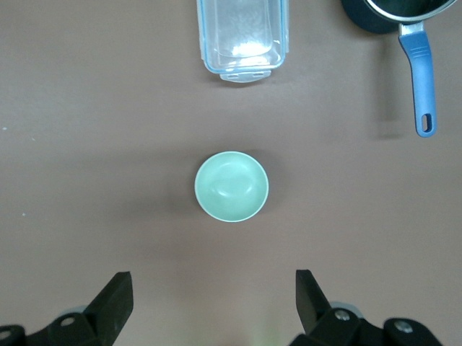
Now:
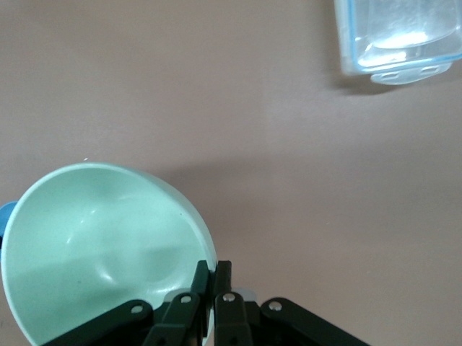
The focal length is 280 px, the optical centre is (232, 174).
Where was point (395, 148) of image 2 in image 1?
[252, 129]
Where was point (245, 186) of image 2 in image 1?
[142, 156]
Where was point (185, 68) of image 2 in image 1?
[91, 58]
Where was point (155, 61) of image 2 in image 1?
[65, 50]
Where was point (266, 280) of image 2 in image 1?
[161, 230]
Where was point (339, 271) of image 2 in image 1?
[215, 222]
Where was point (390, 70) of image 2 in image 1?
[232, 72]
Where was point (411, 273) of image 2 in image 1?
[265, 223]
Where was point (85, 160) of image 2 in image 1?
[4, 129]
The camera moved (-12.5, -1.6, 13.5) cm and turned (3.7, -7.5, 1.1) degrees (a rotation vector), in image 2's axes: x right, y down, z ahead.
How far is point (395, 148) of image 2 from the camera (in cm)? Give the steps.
Match in image 1: (252, 129)
Lens distortion: small
Without the rotation = (252, 129) rotated by (-3.7, 7.5, -1.1) degrees = (288, 146)
Disparity in x = 288 - 395 = -107 px
Pixels from centre = 288 - 232 = 56 px
Depth = (focal length * move right - pixels from centre * move ahead) / disparity = (280 * (-12.5) - 56 * 13.5) / (-107) = (-3500 - 756) / (-107) = -4256 / (-107) = 39.8 cm
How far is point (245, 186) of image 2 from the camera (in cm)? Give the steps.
Match in image 1: (142, 156)
Lens distortion: small
Without the rotation = (142, 156) rotated by (-3.7, 7.5, -1.1) degrees = (181, 176)
Disparity in x = 181 - 245 = -64 px
Pixels from centre = 181 - 232 = -51 px
Depth = (focal length * move right - pixels from centre * move ahead) / disparity = (280 * (-12.5) - (-51) * 13.5) / (-64) = (-3500 - (-688.5)) / (-64) = -2811.5 / (-64) = 43.9 cm
